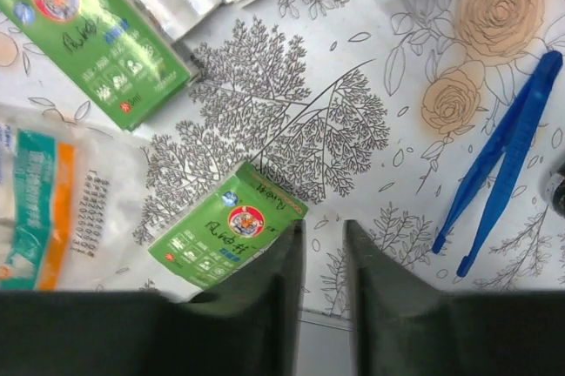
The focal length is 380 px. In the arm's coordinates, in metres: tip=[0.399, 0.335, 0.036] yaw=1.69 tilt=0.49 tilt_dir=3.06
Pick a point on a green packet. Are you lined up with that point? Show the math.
Green packet: at (246, 212)
Where the gripper would land: (317, 193)
Offset right in the image ~ -0.031 m
Offset up in the image ~ 0.003 m
Image right, in the arm's axes = (cos(yaw), sin(yaw)) = (cos(1.69), sin(1.69)) = (-0.119, 0.993)
Image up, in the arm's axes = (-sin(yaw), cos(yaw)) = (-0.993, -0.119)
Move = offset right * image right + offset up * image up = -0.031 * (-0.119, 0.993) + 0.003 * (-0.993, -0.119) = (0.001, -0.031) m
New position = tip + move = (0.399, 0.335) + (0.001, -0.031) = (0.400, 0.304) m
Distance to move = sqrt(0.001**2 + (-0.031)**2) = 0.031 m
Lined up (within 0.02 m)? 0.031 >= 0.02, so no
